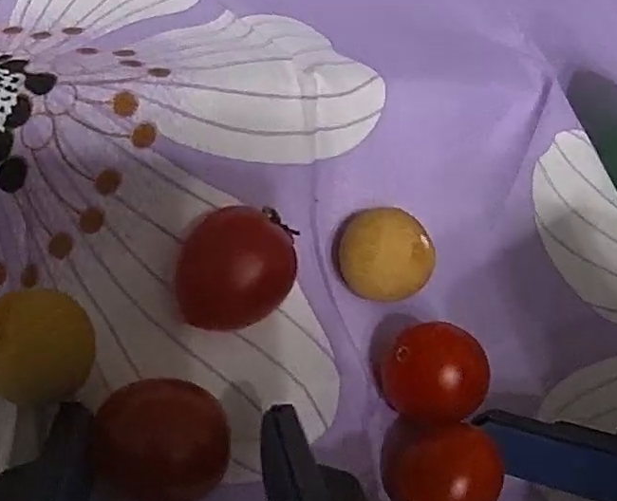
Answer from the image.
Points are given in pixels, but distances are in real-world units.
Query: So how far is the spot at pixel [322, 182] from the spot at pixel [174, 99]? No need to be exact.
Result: approximately 5cm
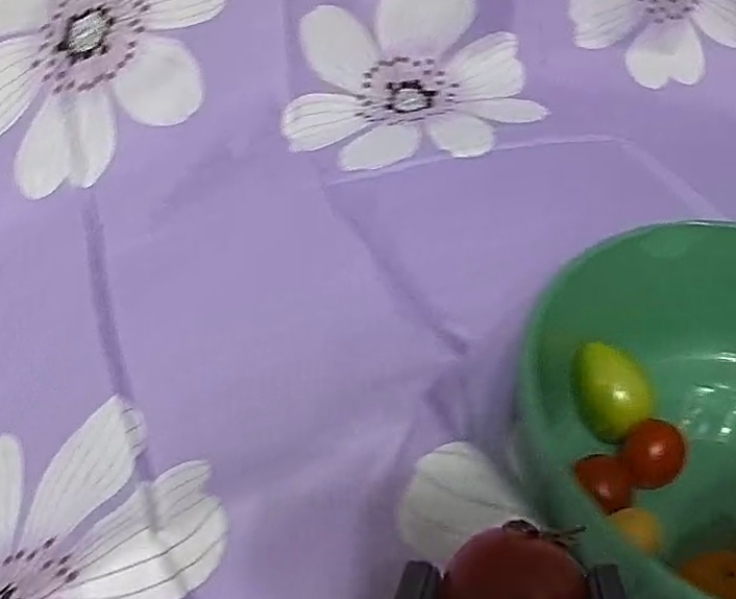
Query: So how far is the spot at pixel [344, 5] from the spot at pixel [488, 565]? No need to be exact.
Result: approximately 55cm
